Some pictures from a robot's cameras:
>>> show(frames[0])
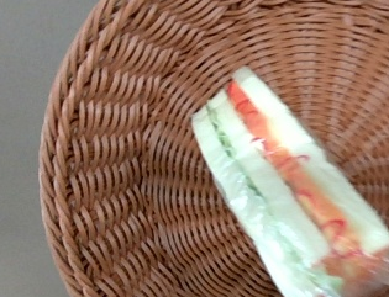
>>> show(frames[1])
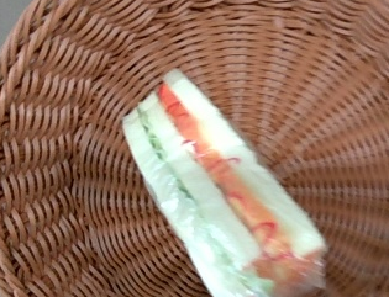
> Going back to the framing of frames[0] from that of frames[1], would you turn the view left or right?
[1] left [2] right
1
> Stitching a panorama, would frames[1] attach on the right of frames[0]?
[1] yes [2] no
1
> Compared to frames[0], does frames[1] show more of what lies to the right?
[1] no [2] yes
2
